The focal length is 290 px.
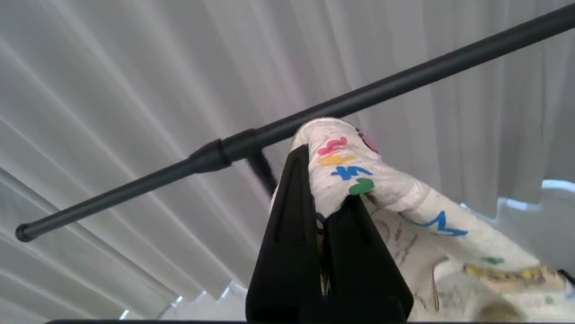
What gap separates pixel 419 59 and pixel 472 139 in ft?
1.41

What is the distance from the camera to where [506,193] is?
1275mm

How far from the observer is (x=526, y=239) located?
3.908 ft

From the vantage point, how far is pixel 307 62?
0.87 m

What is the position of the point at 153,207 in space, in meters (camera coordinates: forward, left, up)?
(1.152, 0.531, -0.175)

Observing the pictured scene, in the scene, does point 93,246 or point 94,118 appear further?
point 93,246

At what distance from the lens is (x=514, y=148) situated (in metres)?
1.12

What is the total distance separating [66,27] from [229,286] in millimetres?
1307

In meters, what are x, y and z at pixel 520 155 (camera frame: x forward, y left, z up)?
(1.138, -0.925, 0.033)

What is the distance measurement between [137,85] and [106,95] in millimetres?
104

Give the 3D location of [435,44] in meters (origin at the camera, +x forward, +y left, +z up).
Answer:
(0.867, -0.447, 0.358)

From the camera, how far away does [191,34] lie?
2.593 ft

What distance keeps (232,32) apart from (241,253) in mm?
1026

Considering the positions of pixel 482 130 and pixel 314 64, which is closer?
pixel 314 64

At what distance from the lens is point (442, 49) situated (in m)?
0.87

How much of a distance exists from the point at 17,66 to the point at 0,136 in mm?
272

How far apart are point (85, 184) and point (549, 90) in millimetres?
1625

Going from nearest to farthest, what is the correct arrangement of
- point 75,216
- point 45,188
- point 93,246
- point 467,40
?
point 75,216 < point 467,40 < point 45,188 < point 93,246

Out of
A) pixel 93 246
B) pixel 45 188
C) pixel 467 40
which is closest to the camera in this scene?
pixel 467 40

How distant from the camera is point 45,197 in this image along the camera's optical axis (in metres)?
1.06

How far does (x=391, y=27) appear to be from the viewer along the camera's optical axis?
0.83m

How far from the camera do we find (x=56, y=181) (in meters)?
1.03

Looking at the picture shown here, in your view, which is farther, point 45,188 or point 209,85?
point 45,188
